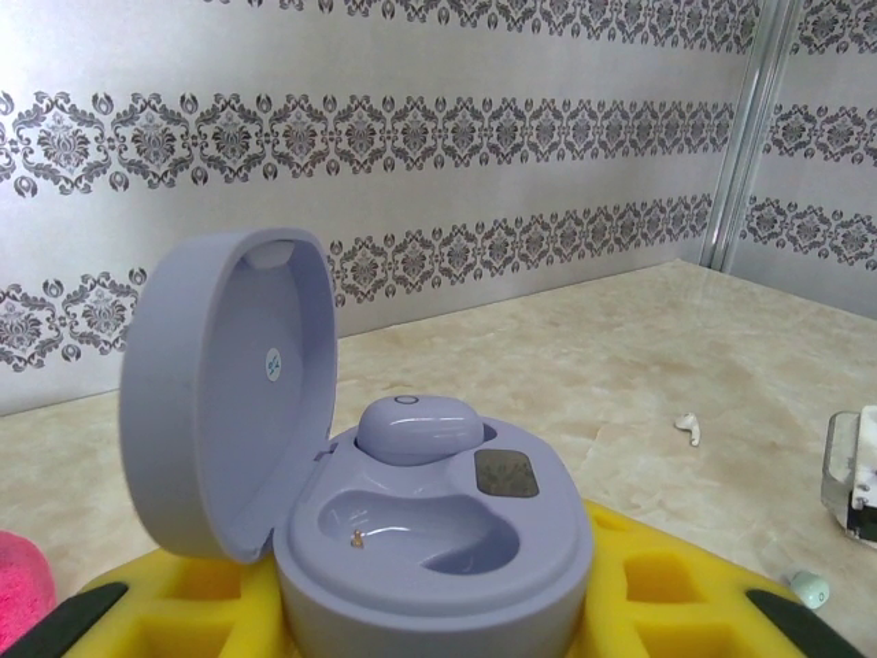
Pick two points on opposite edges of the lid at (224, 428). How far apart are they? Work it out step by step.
Real size ≈ 3.6 cm
Opposite edges: (216, 557), (238, 234)
Size in pixels = sqrt((238 - 216)^2 + (557 - 234)^2) = 324 px
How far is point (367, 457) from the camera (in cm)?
8.5
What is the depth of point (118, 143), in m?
0.401
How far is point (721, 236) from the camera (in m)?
0.895
